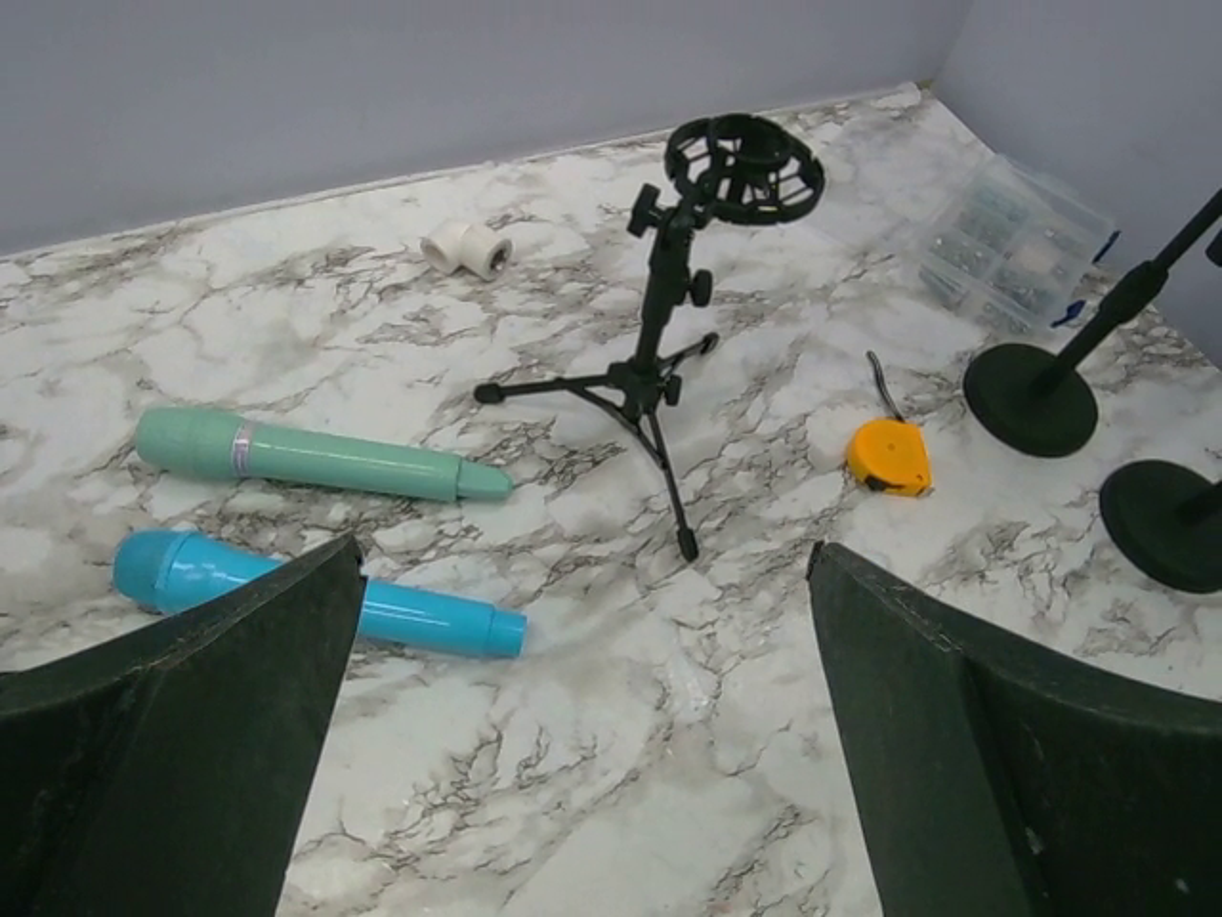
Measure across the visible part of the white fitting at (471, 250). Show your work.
Physical size ~ 7.1 cm
Edges: (420, 242), (509, 257)
Size in pixels = sqrt((509 - 420)**2 + (257 - 242)**2) = 90 px
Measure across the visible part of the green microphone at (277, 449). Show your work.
Physical size ~ 22.8 cm
Edges: (135, 436), (502, 472)
Size in pixels = sqrt((502 - 135)**2 + (472 - 436)**2) = 369 px
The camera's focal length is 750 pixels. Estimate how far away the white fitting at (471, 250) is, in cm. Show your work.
Depth = focal length * physical size / size in pixels = 750 * 7.1 / 90 = 59.2 cm
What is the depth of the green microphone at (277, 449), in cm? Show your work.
Depth = focal length * physical size / size in pixels = 750 * 22.8 / 369 = 46.3 cm
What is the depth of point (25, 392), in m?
0.511
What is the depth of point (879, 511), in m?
0.548
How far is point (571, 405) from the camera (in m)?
0.562
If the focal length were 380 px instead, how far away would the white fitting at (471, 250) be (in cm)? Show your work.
Depth = focal length * physical size / size in pixels = 380 * 7.1 / 90 = 30.0 cm
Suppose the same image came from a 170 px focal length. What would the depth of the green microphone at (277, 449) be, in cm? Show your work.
Depth = focal length * physical size / size in pixels = 170 * 22.8 / 369 = 10.5 cm
